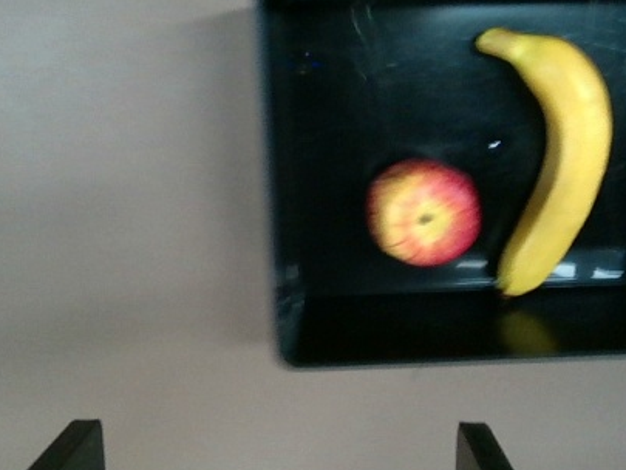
Prompt: Suppose the apple gets towed away from the banana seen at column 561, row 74. Which side of the apple is at the front, left or right?
Response: Left

Prompt: Would shifting the banana to the right, in the camera's view, reduce its clearance from the apple?
Response: No

Prompt: Scanning the photo from top to bottom, which of the banana or the apple would you reach last?
Response: The apple

